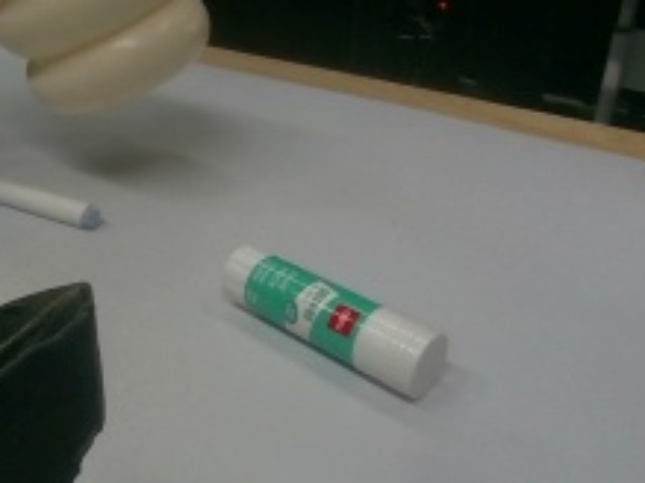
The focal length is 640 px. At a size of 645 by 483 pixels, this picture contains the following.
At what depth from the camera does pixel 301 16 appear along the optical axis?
1.660 meters

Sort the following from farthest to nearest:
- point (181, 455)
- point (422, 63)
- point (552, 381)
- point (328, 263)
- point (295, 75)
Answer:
point (422, 63), point (295, 75), point (328, 263), point (552, 381), point (181, 455)

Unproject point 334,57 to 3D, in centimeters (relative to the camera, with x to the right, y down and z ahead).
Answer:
(3.2, -47.5, 168.2)

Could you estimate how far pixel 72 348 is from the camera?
7.8 cm

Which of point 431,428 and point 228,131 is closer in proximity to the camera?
point 431,428

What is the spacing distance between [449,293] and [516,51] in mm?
1806

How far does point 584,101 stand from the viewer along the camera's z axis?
1.769 m

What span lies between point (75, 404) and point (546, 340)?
0.214 m

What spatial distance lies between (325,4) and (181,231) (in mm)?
1422

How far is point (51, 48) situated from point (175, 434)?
0.202m

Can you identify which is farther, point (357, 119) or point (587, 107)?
point (587, 107)

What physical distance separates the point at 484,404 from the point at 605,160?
0.233 meters

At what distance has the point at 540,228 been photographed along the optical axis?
326 millimetres

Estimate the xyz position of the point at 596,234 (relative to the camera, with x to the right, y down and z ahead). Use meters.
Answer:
(0.140, -0.004, 0.321)

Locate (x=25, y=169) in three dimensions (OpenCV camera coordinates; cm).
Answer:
(-17.9, -4.3, 39.5)

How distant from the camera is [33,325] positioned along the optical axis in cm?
7.4

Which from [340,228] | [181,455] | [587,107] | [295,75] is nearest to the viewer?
[181,455]

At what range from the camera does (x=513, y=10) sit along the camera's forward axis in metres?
1.884

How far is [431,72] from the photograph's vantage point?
2.063m

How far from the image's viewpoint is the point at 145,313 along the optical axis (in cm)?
27.4

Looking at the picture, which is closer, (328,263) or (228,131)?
(328,263)

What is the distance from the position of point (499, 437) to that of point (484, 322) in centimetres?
6.1

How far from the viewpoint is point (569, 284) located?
286mm
